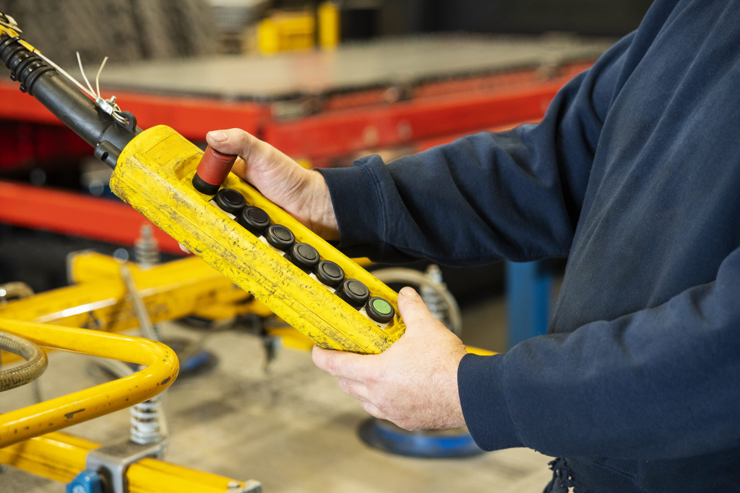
<question>Camera distance of the sweatshirt cuff at (486, 402) (meters)?</question>
<answer>1.155</answer>
<question>Need to know how long the sweatshirt cuff at (486, 402) is before moving on. Answer in meters.</question>
<answer>0.095</answer>
